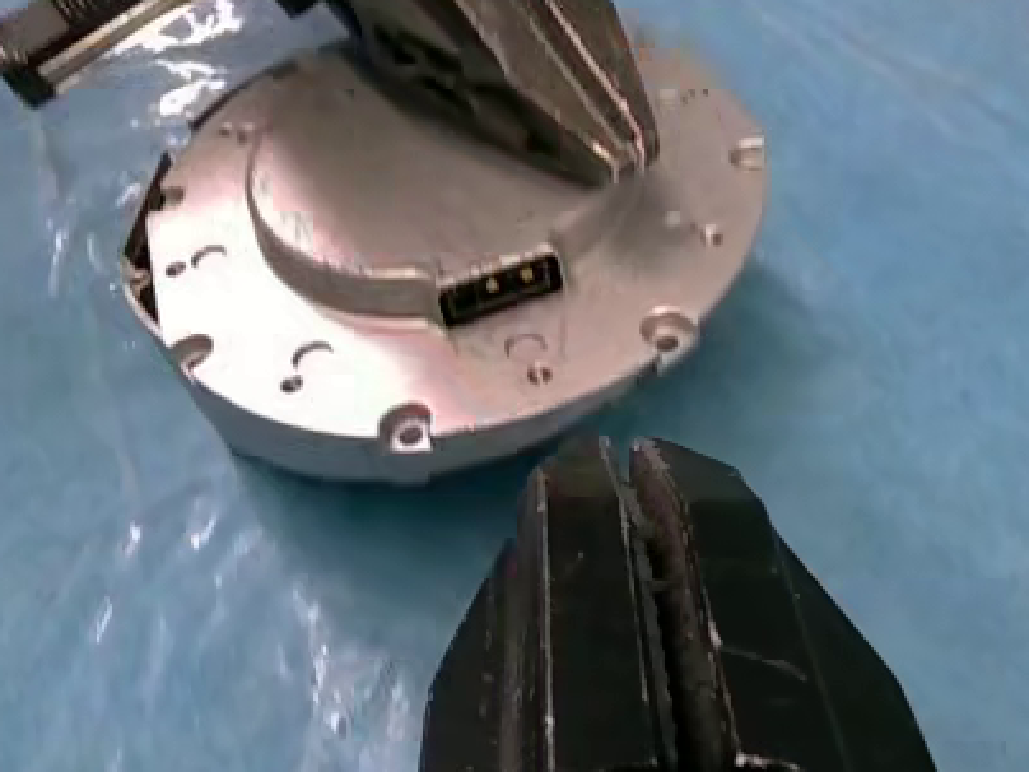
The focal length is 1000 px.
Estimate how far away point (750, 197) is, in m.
0.144
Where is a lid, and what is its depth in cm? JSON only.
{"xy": [444, 286], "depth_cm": 13.4}
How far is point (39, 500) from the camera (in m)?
0.173
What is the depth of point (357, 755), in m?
0.133
